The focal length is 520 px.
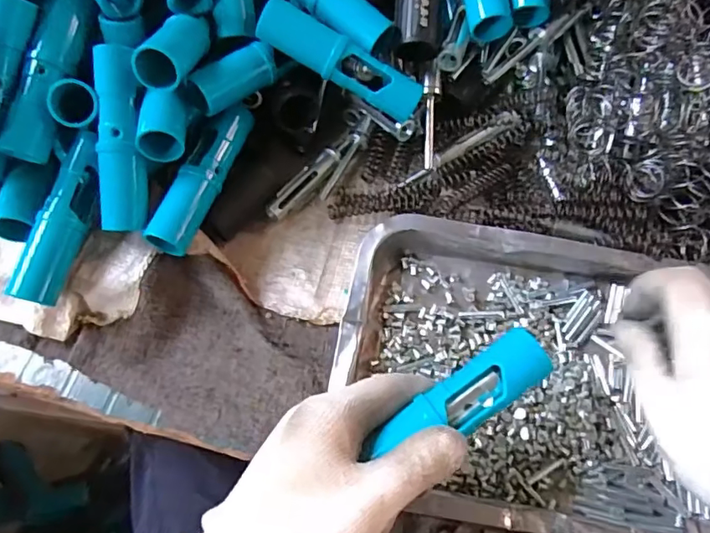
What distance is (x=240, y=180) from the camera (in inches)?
15.96

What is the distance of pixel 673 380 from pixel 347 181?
0.271m

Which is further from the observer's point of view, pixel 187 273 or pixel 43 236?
pixel 187 273

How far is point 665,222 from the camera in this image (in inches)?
13.86

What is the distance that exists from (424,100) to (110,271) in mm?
258

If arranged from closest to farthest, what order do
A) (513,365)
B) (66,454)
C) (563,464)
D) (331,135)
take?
(513,365), (563,464), (331,135), (66,454)

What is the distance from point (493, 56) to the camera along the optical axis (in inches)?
15.52

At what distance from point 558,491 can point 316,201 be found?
267 mm

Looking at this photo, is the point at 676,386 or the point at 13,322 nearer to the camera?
the point at 676,386

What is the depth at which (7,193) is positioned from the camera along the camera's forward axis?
0.361 meters

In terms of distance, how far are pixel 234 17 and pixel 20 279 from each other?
0.735ft

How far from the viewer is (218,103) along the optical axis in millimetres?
356

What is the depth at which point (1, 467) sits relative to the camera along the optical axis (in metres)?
0.711

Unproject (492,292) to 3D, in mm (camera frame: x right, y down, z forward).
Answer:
(97, 18, 367)

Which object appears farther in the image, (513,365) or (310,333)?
(310,333)

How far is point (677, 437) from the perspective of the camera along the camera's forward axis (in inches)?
10.37

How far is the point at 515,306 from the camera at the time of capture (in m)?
0.363

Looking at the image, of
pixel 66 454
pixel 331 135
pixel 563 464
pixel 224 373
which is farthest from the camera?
pixel 66 454

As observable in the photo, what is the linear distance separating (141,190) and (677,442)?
35.4 cm

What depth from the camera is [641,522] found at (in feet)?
0.998

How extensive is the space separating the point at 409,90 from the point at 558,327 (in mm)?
194

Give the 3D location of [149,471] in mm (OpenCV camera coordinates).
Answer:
(-171, 170, 442)

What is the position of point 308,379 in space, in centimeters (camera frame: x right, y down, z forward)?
(-3.2, 7.7, 35.9)
